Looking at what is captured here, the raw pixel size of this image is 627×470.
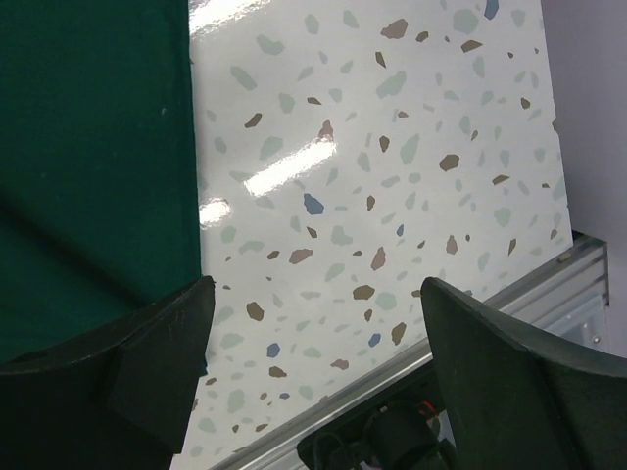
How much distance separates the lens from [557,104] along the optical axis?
35.7 centimetres

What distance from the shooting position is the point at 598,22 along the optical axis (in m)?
0.296

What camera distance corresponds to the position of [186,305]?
0.392 feet

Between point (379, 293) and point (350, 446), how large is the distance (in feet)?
0.581

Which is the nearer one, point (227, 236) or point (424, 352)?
point (227, 236)

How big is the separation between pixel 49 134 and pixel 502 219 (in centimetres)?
36.9

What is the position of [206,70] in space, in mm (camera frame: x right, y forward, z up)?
(-75, 248, 110)

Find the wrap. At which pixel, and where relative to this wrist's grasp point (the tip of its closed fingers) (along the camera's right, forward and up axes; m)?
[88,147], offset (-0.147, 0.093, 0.078)

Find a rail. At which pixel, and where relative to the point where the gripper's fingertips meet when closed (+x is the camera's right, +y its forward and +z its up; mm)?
(549, 294), offset (255, 275, -41)

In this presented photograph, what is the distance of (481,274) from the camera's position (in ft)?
1.272

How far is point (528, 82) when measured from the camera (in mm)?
321

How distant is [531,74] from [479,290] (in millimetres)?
205

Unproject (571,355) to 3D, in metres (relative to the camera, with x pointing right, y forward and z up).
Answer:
(0.049, 0.074, -0.022)

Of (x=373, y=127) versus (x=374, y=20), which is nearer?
(x=374, y=20)

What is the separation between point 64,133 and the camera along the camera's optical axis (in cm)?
23.6

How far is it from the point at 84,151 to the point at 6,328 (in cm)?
14.1

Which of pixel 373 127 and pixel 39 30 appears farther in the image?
pixel 373 127

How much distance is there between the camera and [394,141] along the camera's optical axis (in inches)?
12.04

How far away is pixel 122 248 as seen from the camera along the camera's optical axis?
272mm
